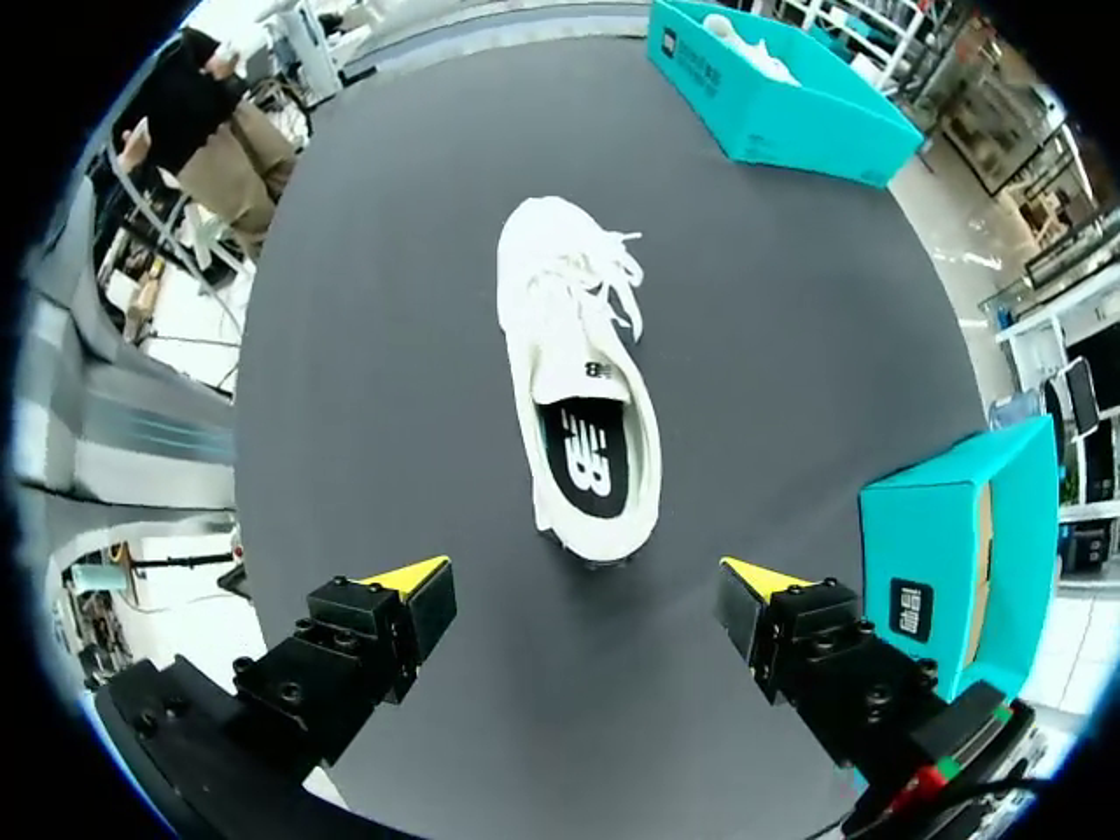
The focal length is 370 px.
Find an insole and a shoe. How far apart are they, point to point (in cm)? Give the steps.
Insole: at (585, 436), depth: about 24.8 cm
Shoe: at (613, 489), depth: about 24.4 cm
Difference across the image: about 4.0 cm
Depth difference = 24.8 - 24.4 = 0.4 cm
Straight-line distance = sqrt(difference across the image^2 + depth difference^2) = sqrt(4.0^2 + 0.4^2) = 4.0 cm
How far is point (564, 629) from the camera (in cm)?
26.2
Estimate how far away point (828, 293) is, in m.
0.31
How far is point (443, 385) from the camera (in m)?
0.29
